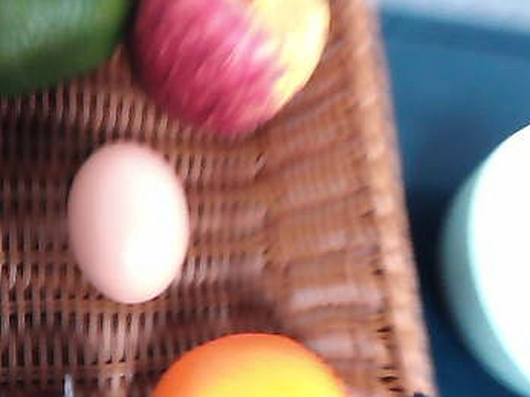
Suppose the photo is turned upside down. Does the red-yellow apple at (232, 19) end up nearer the top than the egg at (127, 199)? Answer: No
Compared with the spot now at the image centre, does the green fruit at (19, 14) slip out of the picture earlier or later when the camera turns right? Answer: Earlier
When the egg at (127, 199) is spotted after the red-yellow apple during a straight side-to-side glance across the photo, toward which side, right or left, is the glance moving? Answer: Left
Because of the green fruit at (19, 14), which side of the frame is the risky lane, right or left? Answer: Left
Would swinging the camera left bring the egg at (127, 199) closer to the middle of the image? Answer: Yes
